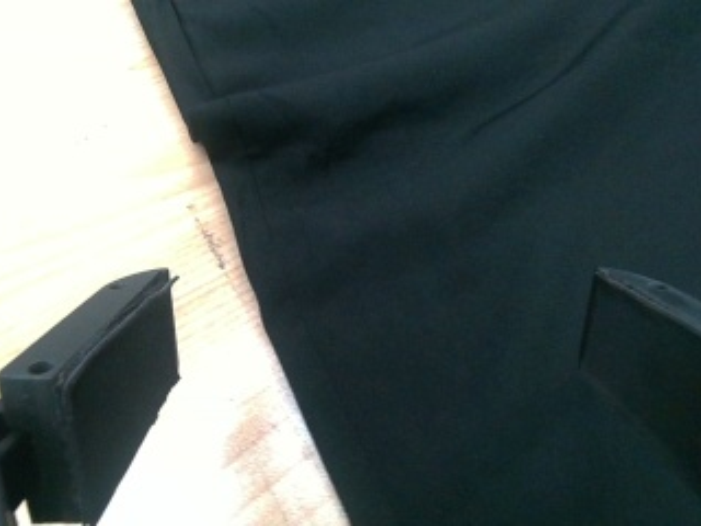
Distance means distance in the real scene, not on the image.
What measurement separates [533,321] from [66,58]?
0.22 metres

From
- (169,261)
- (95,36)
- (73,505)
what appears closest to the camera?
(73,505)

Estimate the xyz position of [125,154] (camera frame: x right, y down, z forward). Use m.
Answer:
(-0.085, -0.041, 0.176)

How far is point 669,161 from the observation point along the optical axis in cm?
17.2

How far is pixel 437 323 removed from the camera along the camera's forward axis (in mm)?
142

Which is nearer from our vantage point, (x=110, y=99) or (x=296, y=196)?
(x=296, y=196)

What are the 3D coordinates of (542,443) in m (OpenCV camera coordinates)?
(0.051, 0.048, 0.128)

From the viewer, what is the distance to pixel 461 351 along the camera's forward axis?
0.455 feet

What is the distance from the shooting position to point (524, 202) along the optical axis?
16.3 centimetres

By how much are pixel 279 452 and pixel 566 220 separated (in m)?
0.12

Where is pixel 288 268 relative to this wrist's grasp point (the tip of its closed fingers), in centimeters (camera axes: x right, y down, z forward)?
(-2.4, -0.6, 3.6)

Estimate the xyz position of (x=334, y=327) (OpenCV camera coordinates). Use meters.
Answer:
(-0.005, 0.019, 0.141)

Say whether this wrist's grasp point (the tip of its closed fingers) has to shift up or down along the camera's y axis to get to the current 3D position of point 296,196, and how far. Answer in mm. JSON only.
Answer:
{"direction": "up", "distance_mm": 30}

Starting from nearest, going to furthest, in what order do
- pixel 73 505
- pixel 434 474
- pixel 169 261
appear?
pixel 73 505, pixel 434 474, pixel 169 261

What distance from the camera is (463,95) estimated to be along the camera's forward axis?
0.18 m

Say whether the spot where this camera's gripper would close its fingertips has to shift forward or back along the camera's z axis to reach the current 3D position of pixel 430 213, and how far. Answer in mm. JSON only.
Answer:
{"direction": "forward", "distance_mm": 45}

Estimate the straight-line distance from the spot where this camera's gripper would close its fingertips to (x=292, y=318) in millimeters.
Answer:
37

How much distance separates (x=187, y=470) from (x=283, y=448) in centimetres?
2.6

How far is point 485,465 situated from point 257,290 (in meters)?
0.08

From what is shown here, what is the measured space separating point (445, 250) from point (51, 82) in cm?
17.9

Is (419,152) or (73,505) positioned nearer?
(73,505)

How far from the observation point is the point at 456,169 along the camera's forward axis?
16.7cm

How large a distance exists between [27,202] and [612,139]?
0.21 m

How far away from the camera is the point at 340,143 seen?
0.17m

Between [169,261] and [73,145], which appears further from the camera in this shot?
[73,145]

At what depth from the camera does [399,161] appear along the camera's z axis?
0.552 feet

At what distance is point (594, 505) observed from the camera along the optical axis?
0.403 ft
